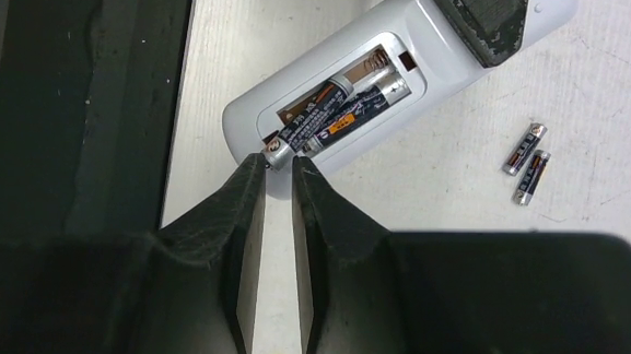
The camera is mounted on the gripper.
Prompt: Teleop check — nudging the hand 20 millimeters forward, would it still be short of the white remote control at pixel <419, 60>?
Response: yep

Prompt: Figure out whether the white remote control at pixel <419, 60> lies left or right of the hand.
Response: Compared with the jaws, the white remote control at pixel <419, 60> is off to the right.

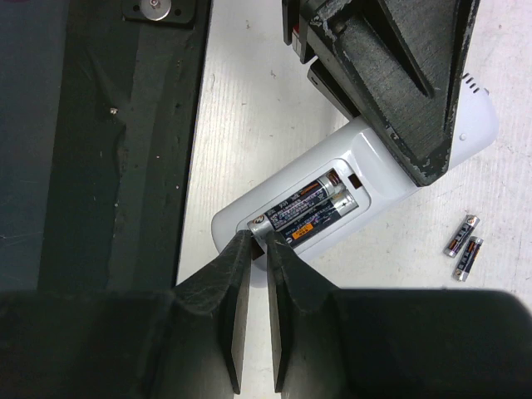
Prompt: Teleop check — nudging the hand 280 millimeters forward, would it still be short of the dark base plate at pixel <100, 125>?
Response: nope

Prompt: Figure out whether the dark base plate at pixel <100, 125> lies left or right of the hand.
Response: Compared with the jaws, the dark base plate at pixel <100, 125> is off to the left.

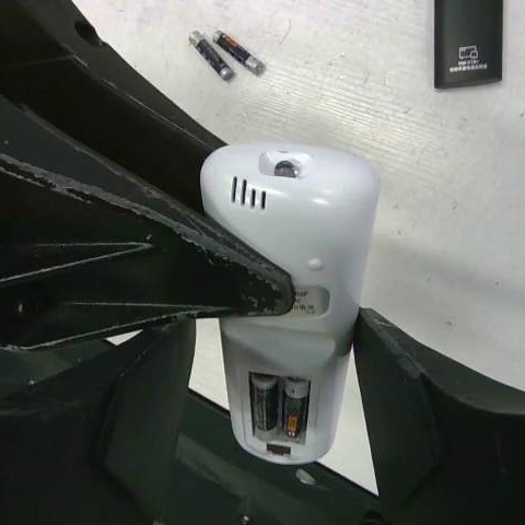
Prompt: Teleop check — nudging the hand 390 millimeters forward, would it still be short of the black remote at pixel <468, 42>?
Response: nope

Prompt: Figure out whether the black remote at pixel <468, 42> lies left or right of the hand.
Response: Compared with the jaws, the black remote at pixel <468, 42> is off to the right.

